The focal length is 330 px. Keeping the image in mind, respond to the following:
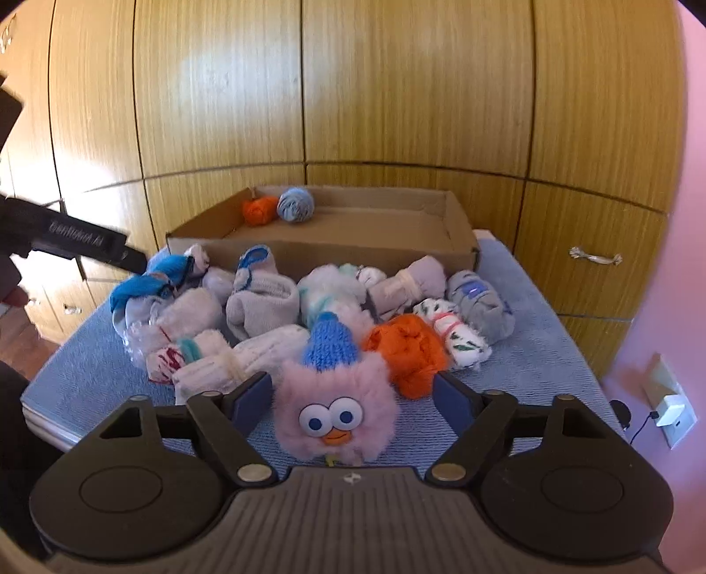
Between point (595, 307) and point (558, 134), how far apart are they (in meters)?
0.308

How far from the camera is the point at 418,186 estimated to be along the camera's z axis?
43.9 cm

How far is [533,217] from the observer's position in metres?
0.431

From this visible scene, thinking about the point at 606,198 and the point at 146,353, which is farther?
the point at 606,198

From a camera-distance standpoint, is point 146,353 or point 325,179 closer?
point 146,353

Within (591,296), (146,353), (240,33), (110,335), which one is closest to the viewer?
(146,353)

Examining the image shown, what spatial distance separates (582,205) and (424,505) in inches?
20.49

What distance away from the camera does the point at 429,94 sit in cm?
36.8

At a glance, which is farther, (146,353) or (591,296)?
(591,296)

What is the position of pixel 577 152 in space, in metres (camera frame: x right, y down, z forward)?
(0.320, -0.221, 0.364)

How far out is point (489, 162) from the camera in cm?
40.3

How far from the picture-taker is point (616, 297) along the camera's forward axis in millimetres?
463

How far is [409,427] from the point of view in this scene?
0.160m

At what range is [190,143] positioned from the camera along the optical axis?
0.417 m

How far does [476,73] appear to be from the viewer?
0.341 meters

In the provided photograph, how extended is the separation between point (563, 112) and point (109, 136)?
2.500 ft

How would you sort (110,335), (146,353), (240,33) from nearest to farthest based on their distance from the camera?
(146,353)
(110,335)
(240,33)

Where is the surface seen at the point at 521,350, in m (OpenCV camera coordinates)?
(0.111, 0.032, 0.203)

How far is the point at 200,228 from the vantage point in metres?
0.324

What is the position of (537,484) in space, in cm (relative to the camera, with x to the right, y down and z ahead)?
(3.4, 3.4, 4.9)

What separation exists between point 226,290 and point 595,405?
253 millimetres

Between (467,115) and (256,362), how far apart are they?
41.0 cm

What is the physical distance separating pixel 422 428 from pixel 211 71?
0.519 metres
